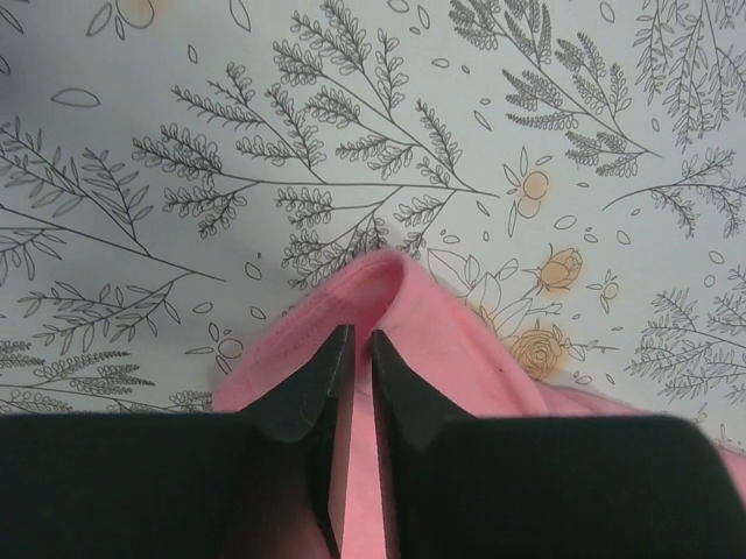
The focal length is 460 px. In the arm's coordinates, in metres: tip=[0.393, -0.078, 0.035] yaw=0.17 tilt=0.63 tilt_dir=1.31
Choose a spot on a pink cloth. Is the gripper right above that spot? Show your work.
Pink cloth: pixel (385, 291)
Going straight down, the gripper lands at: (349, 324)
Error right in the picture ≈ 0.012 m
Error up in the picture ≈ 0.012 m
Picture right, in the arm's axes = (cos(yaw), sin(yaw)) = (cos(0.17), sin(0.17)) = (0.986, 0.169)
Picture up, in the arm's axes = (-sin(yaw), cos(yaw)) = (-0.169, 0.986)
Move = error right × picture right + error up × picture up = 0.012 × (0.986, 0.169) + 0.012 × (-0.169, 0.986) = (0.010, 0.014) m
Goal = tip + move = (0.393, -0.078) + (0.010, 0.014) = (0.403, -0.064) m
Length of the move = √(0.010² + 0.014²) = 0.017 m
Lined up (within 0.02 m)? 0.017 < 0.02, so yes
